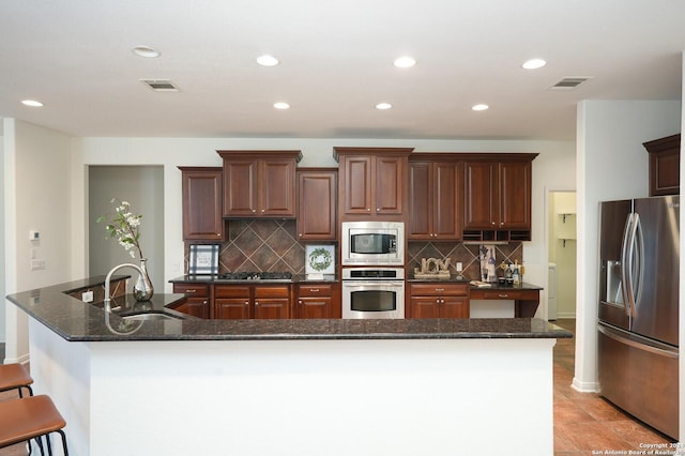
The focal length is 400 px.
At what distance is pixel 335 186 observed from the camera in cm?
475

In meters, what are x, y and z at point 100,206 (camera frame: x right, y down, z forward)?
(-3.53, -0.32, 5.87)

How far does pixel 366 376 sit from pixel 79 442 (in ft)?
4.46

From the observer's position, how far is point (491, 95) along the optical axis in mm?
3354

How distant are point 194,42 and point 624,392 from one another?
3.87 metres

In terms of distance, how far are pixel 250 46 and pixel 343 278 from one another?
2.74 m

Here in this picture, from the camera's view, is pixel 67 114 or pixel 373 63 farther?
pixel 67 114

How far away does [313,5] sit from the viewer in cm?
196

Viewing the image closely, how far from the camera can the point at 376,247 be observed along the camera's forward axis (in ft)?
15.0

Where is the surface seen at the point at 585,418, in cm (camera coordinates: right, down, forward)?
(183, 143, 304)

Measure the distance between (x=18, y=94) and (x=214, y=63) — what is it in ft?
6.29

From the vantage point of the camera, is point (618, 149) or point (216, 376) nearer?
point (216, 376)

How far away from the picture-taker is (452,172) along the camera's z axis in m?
4.75

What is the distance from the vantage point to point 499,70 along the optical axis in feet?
9.17

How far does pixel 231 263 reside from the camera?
5.05m

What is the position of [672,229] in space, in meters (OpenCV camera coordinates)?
(2.18, 0.01, 2.67)

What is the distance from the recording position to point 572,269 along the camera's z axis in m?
6.34

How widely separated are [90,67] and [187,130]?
6.00 feet

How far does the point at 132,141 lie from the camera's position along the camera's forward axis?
5.01 meters

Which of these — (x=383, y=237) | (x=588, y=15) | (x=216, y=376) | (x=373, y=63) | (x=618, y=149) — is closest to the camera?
(x=216, y=376)

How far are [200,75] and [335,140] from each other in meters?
2.33

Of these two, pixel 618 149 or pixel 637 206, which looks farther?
pixel 618 149

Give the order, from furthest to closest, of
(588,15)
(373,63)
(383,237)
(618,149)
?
(383,237) → (618,149) → (373,63) → (588,15)
